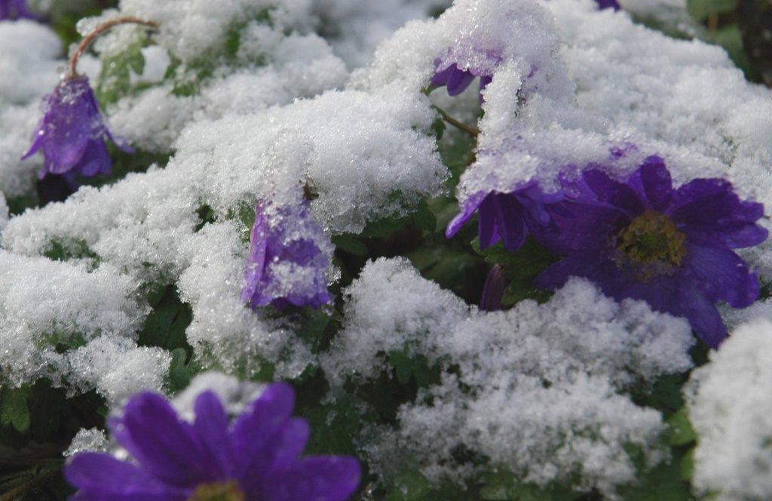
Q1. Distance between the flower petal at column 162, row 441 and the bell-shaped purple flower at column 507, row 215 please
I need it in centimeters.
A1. 7.3 centimeters

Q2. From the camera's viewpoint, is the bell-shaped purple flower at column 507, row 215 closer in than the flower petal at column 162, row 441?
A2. no

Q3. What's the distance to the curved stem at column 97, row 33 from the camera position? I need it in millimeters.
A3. 265 millimeters

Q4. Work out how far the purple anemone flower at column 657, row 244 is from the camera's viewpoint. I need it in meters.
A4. 0.201 meters

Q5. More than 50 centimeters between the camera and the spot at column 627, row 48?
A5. no

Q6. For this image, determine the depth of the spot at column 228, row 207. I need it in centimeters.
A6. 21.2 centimeters

